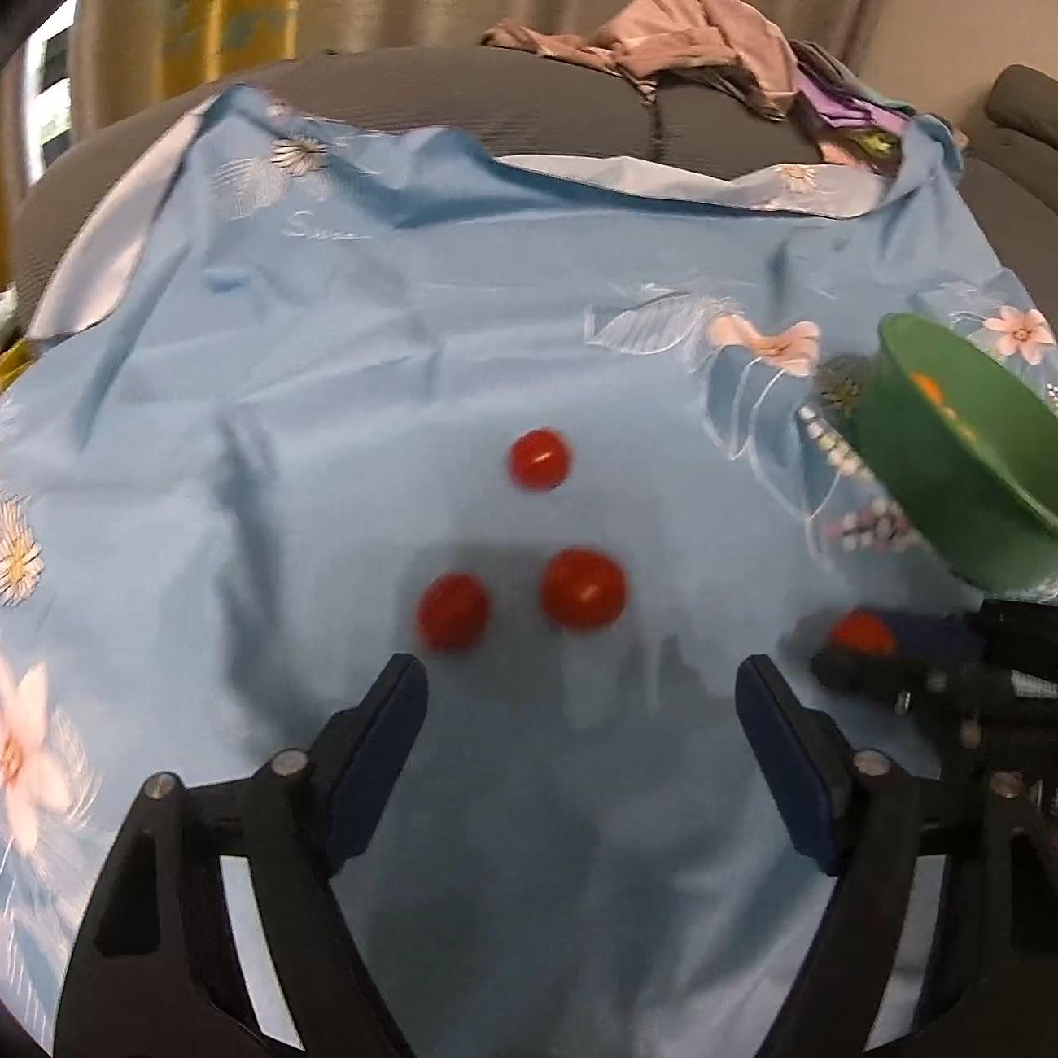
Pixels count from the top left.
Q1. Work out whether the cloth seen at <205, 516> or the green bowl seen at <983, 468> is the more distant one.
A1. green bowl

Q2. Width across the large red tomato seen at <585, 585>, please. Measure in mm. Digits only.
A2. 30

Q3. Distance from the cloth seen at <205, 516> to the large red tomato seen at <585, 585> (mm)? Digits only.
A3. 150

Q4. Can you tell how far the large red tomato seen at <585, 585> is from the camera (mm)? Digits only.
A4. 173

